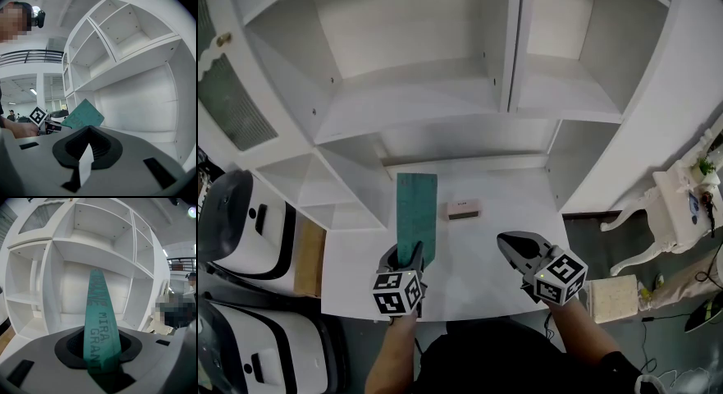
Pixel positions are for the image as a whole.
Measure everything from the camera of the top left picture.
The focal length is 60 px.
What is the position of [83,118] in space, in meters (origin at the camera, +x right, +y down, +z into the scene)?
(-0.073, 0.107, 0.279)

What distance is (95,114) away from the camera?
32.1 centimetres

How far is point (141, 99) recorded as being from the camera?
15.31 inches

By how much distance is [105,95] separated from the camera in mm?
620

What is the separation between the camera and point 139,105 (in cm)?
40.0

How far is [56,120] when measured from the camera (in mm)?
875

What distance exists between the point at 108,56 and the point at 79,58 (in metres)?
0.278

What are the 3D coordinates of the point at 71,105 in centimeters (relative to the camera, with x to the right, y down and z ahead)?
(-34.0, 10.5, 70.2)

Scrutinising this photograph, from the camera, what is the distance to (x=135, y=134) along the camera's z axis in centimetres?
39.8

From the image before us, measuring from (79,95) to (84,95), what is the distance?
6.0 cm

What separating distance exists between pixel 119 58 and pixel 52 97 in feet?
13.828

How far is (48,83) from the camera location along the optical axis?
2.347m

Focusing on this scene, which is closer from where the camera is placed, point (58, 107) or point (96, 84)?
point (96, 84)

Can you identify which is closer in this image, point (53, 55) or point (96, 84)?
point (96, 84)

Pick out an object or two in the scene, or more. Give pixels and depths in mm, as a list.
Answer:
- book (82,114): 282 mm

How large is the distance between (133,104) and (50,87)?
150.40 inches

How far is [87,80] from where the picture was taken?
62.4 cm

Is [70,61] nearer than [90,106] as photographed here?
No
